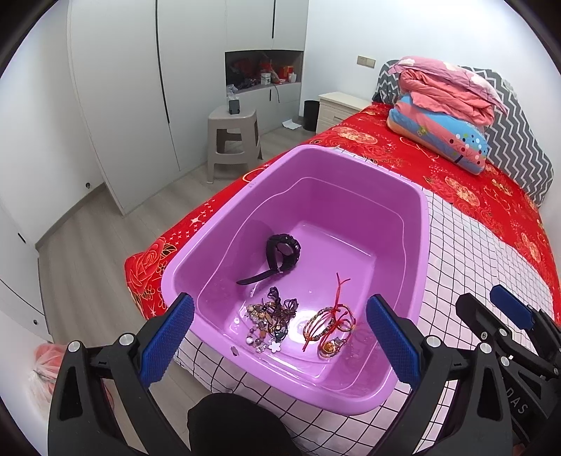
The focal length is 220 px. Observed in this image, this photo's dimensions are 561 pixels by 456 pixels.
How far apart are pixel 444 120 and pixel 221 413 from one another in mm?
1351

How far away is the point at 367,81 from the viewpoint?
151.2 cm

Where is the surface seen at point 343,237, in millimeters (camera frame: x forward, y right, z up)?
(464, 139, -6)

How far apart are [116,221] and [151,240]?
15.70 inches

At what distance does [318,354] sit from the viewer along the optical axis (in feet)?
1.034

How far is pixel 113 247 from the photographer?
102.8 cm

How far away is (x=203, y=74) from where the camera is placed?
1070 mm

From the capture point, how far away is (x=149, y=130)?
1.035 m

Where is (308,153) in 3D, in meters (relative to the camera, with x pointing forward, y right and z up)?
(0.373, 0.050, 0.149)

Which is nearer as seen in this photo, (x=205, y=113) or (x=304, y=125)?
(x=205, y=113)

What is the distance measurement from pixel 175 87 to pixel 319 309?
1.420 m

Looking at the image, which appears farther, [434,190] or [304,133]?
[304,133]

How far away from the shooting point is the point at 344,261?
1.433 feet

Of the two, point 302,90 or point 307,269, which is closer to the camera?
point 307,269

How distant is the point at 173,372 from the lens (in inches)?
27.10

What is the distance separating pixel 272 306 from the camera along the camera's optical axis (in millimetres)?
364

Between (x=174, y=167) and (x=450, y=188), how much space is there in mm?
1648
